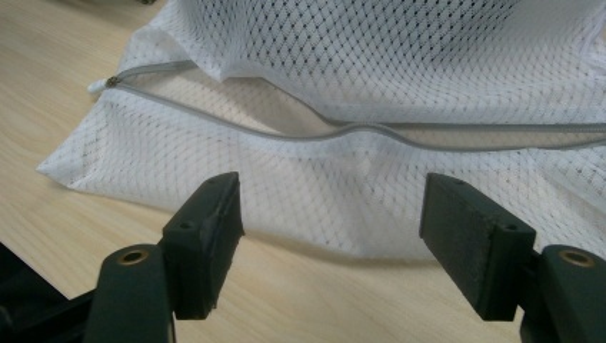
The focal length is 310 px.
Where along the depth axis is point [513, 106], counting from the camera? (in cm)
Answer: Around 18 centimetres.
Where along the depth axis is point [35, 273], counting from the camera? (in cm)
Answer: Around 17 centimetres.
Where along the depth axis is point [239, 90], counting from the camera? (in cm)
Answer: Around 21 centimetres.
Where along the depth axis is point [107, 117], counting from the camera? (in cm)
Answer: Around 21 centimetres.
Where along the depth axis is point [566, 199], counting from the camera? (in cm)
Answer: Around 15 centimetres.
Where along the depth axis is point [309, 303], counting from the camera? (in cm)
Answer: Around 15 centimetres.
